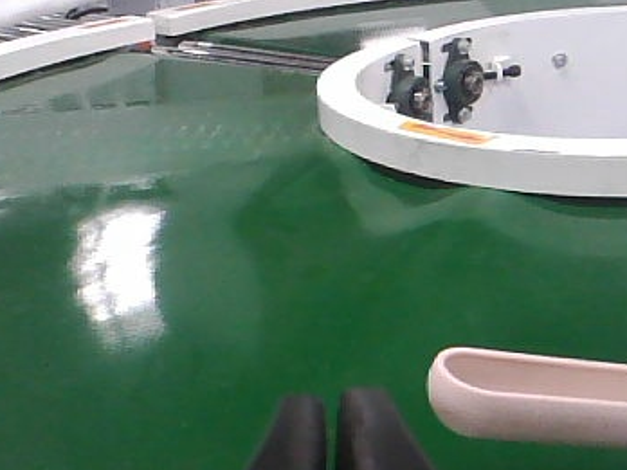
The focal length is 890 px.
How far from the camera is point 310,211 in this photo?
671mm

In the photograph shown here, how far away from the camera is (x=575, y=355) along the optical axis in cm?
45.0

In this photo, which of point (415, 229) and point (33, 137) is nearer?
point (415, 229)

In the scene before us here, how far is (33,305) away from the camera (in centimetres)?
55.6

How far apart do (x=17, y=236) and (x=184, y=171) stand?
164mm

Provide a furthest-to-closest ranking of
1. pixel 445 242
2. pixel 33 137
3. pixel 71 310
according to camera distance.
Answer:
pixel 33 137 > pixel 445 242 > pixel 71 310

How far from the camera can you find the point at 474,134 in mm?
685

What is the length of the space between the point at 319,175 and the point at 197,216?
12.0cm

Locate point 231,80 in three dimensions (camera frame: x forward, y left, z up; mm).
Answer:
(1122, 104, 196)

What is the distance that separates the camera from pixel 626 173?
620 millimetres

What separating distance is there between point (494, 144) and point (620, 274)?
0.164m

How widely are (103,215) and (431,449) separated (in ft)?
1.282

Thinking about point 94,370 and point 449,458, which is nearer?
point 449,458

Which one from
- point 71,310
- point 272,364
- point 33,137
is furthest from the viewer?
point 33,137

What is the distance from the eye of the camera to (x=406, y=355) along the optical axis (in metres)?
0.466

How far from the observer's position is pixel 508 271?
0.547 m

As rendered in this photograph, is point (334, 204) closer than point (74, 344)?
No

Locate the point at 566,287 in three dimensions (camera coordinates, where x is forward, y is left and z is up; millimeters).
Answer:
(522, -149, -31)

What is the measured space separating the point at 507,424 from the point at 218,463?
0.559 feet

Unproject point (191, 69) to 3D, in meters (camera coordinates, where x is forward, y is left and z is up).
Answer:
(1.205, 0.165, 0.224)

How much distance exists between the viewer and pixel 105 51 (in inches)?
54.05

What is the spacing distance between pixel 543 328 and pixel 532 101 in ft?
2.419

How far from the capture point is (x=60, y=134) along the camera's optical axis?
93.2cm
